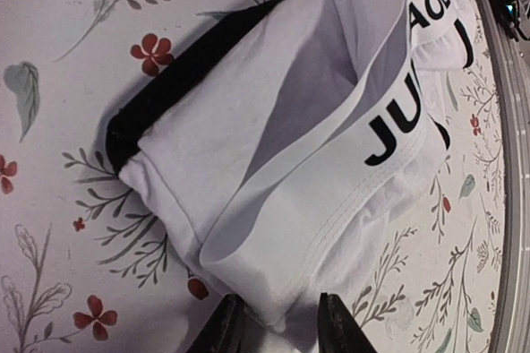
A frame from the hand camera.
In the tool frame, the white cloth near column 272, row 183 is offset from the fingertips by 0.1 inches to the left, 1.6 inches up and 0.6 inches forward.
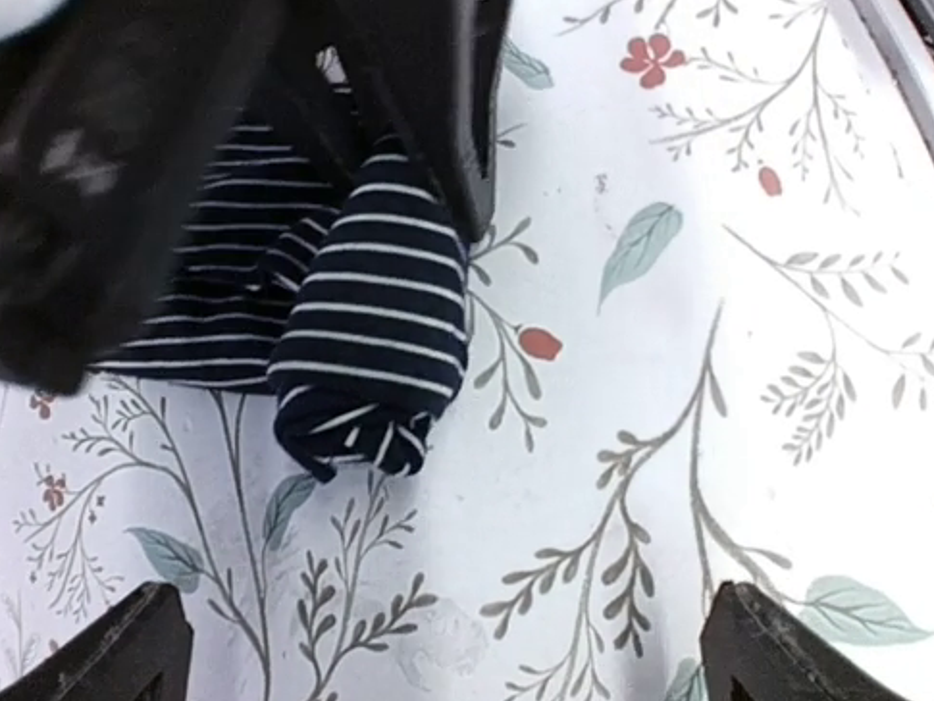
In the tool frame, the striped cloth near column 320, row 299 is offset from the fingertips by 1.0 inches to the left, 1.2 inches up and 2.1 inches forward.
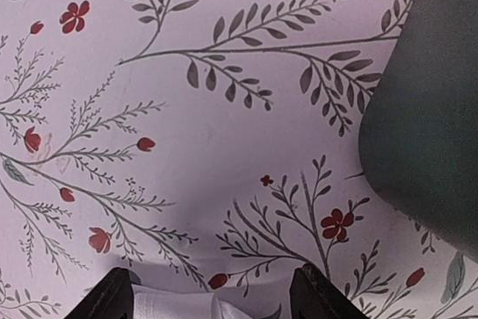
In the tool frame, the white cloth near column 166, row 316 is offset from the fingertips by 0.7 inches to the left, 0.7 inches down and 0.2 inches back.
